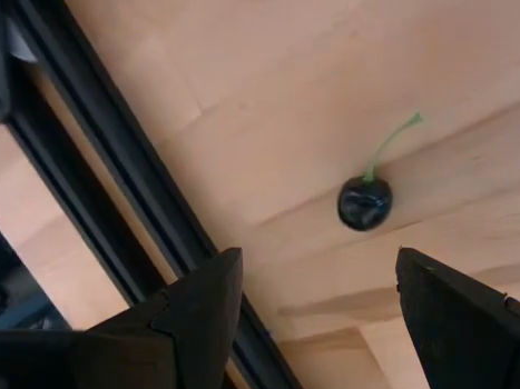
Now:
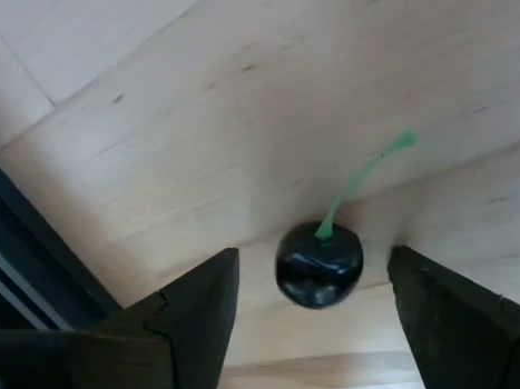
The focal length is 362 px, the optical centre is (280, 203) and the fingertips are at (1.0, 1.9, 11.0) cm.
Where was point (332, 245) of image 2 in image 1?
[373, 186]
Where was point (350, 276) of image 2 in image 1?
[384, 209]
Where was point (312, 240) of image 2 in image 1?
[361, 182]
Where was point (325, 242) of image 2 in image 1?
[369, 184]
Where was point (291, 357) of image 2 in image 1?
[343, 293]
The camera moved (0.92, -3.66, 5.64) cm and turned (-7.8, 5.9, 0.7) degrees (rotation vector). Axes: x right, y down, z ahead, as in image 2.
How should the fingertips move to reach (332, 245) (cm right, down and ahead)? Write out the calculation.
In image 1: (373, 186)
Lens distortion: small
Without the rotation = (373, 186) rotated by (7.8, -5.9, -0.7) degrees = (335, 136)
Shift in y = 136 − 245 = -109 px
Pixels from centre = 136 − 203 = -67 px
Depth = (focal length × move down − pixels from centre × move ahead) ÷ shift = (362 × (-3.66) − (-67) × 5.64) ÷ (-109) = (-1324.92 − (-377.88)) ÷ (-109) = -947.04 ÷ (-109) = 8.7 cm
Right of the camera = (x − centre x) × depth ÷ focal length = (332 − 280) × 8.7 ÷ 362 = 1.2 cm
Down from the camera = (y − centre y) × depth ÷ focal length = (245 − 203) × 8.7 ÷ 362 = 1.0 cm
From the fingertips = (right, down, depth) − fingertips = (1.2, 1.0, 8.7) − (1.0, 1.9, 11.0) = (0.2, -0.9, -2.3) cm
Would the fingertips close on that exact spot? maybe
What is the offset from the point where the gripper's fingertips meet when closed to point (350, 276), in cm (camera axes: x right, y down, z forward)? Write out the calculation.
In image 1: (384, 209)
Lens distortion: small
Without the rotation = (384, 209) rotated by (7.8, -5.9, -0.7) degrees = (345, 159)
Shift in y = 159 − 276 = -117 px
Pixels from centre = 159 − 203 = -44 px
Depth = (focal length × move down − pixels from centre × move ahead) ÷ shift = (362 × (-3.66) − (-44) × 5.64) ÷ (-117) = (-1324.92 − (-248.16)) ÷ (-117) = -1076.76 ÷ (-117) = 9.2 cm
Right of the camera = (x − centre x) × depth ÷ focal length = (350 − 280) × 9.2 ÷ 362 = 1.8 cm
Down from the camera = (y − centre y) × depth ÷ focal length = (276 − 203) × 9.2 ÷ 362 = 1.9 cm
From the fingertips = (right, down, depth) − fingertips = (1.8, 1.9, 9.2) − (1.0, 1.9, 11.0) = (0.8, 0.0, -1.8) cm
Would the fingertips close on that exact spot? yes
